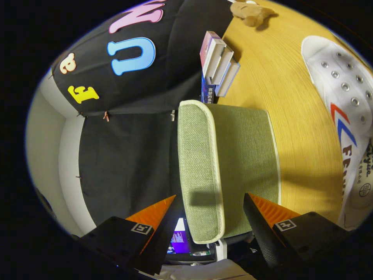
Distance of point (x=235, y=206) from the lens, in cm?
17.3 centimeters
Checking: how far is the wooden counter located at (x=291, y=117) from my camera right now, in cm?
16.0 centimeters
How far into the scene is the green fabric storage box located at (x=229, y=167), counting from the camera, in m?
0.189 meters
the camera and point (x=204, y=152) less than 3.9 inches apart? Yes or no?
no
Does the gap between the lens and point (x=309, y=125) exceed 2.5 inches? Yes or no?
yes
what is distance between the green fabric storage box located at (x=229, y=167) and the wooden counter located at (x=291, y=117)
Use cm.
15.0 centimeters
